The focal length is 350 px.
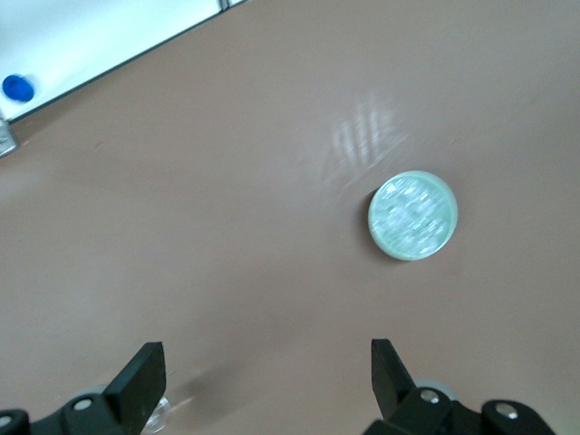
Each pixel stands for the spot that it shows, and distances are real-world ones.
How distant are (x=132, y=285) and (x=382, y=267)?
1.396 feet

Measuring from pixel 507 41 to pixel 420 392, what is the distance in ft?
2.25

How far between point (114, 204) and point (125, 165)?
68 millimetres

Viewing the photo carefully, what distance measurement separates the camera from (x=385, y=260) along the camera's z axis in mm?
597

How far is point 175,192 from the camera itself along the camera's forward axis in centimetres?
58.8

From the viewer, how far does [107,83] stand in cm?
58.0

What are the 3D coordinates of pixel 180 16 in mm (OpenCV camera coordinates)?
(-184, -334, 574)

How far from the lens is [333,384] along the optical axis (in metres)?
0.60

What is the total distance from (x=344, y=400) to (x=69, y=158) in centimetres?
62.4

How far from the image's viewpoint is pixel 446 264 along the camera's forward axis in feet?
1.97

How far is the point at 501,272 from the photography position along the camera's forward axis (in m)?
0.60

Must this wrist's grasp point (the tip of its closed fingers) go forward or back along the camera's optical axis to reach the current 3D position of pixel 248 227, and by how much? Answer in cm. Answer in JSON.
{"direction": "forward", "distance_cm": 42.8}

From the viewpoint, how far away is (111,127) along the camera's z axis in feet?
1.91

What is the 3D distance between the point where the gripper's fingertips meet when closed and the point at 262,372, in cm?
48.2

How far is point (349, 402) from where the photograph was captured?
604 millimetres

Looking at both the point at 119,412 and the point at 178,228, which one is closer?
the point at 119,412

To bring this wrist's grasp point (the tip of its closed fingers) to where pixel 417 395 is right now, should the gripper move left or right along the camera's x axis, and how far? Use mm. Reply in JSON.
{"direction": "right", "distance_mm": 49}

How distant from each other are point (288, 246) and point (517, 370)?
0.46 metres

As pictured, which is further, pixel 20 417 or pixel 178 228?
pixel 178 228

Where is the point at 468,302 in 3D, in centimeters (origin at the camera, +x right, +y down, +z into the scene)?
(30.6, 14.4, 60.2)

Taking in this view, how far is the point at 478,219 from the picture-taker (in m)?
0.60

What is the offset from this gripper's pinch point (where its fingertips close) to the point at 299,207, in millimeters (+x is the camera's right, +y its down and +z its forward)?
(23, -78, 428)

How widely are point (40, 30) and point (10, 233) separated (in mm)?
331

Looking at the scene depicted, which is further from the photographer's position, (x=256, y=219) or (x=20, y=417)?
(x=256, y=219)

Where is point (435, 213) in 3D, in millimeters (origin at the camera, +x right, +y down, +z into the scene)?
(228, -9, 556)
